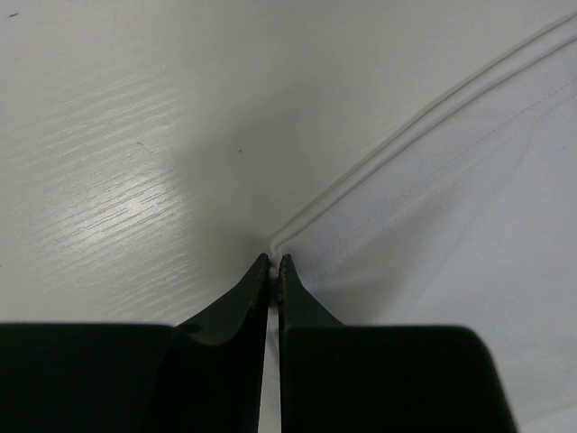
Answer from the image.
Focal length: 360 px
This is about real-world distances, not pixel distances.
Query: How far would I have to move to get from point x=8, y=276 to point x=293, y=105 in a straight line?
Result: 12.9 cm
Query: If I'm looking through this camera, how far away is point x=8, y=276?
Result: 13.7 cm
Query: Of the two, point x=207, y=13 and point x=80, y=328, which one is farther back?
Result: Point x=207, y=13
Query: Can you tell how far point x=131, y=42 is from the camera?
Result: 12.2 cm
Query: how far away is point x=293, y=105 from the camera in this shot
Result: 13.5 cm
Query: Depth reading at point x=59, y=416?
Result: 2.9 cm
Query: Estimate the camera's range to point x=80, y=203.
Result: 13.3 cm
